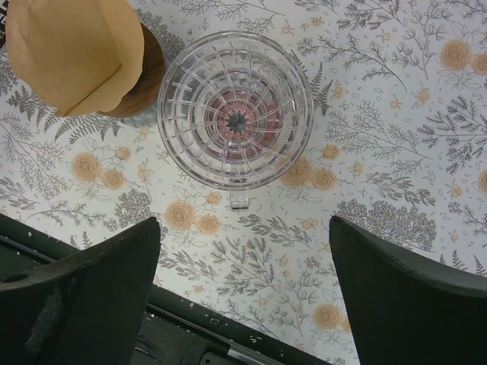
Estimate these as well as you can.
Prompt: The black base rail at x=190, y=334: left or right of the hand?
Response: left

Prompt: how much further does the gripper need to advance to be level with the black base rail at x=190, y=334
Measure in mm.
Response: 33

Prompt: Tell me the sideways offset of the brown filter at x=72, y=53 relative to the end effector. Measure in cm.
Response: 14.6 left

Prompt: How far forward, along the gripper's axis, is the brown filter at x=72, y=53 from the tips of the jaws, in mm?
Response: 167

